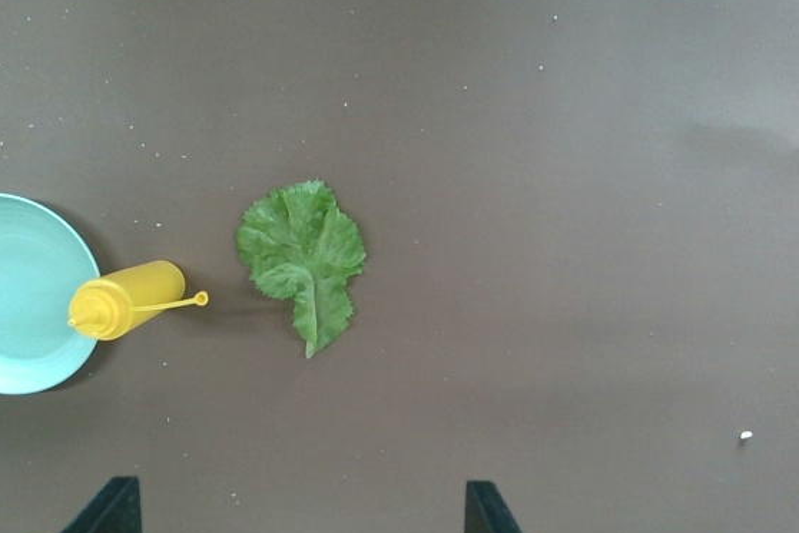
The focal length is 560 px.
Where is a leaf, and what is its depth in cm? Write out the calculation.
Position in the image: (301, 247)
Edge pixels: (264, 197), (350, 316)
Apparent span = √((350 - 264)² + (316 - 197)²) = 147 px
Actual span ≈ 14.3 cm
Distance from the camera = focal length · actual span / apparent span = 560 · 14.3 / 147 = 54.5 cm
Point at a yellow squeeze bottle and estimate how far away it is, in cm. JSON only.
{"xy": [116, 303], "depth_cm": 40.8}
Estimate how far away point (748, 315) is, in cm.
55.4
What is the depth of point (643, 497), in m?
0.589
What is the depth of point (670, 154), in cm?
52.8
